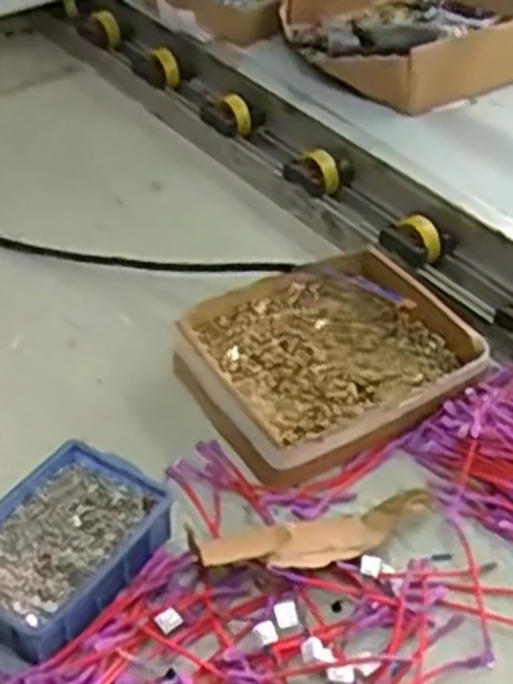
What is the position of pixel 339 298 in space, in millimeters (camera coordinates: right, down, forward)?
(73, -37, 859)

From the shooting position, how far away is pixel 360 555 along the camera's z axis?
67.5 centimetres

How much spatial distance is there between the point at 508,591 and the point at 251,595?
182 mm

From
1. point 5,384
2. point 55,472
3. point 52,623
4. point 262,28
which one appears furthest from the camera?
point 262,28

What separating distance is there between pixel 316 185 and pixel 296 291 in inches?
5.86

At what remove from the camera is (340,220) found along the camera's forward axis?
95.0 cm

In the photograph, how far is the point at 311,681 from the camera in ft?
2.015

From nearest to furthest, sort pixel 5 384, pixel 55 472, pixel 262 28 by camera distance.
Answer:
1. pixel 55 472
2. pixel 5 384
3. pixel 262 28

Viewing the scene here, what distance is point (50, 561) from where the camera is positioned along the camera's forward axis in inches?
25.93

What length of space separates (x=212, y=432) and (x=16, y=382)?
173 mm

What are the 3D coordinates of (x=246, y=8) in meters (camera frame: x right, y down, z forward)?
(-0.009, -0.360, 1.092)

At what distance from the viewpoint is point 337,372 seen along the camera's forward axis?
31.68 inches

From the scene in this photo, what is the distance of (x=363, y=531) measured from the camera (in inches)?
27.88

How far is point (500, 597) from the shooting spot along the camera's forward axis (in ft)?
2.191

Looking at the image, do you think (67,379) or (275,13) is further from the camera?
(275,13)

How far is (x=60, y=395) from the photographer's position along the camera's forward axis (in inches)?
32.70

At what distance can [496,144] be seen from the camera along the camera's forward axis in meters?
0.941

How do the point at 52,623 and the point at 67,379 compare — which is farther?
the point at 67,379

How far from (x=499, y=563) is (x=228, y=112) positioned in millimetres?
590

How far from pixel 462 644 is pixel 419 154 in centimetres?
50.6

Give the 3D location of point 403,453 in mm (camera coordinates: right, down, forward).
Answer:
(118, 90, 767)

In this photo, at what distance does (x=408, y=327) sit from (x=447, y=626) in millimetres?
277
